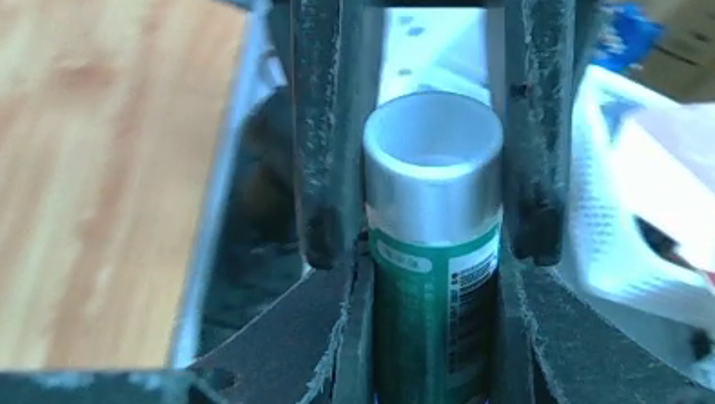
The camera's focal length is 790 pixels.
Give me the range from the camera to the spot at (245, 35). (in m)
About 0.753 m
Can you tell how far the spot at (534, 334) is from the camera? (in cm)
About 8.9 cm
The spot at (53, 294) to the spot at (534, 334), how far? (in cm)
About 47.9 cm
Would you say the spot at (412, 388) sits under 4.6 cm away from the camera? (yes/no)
No
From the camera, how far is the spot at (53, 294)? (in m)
About 0.519 m
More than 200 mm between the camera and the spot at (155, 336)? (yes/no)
Yes
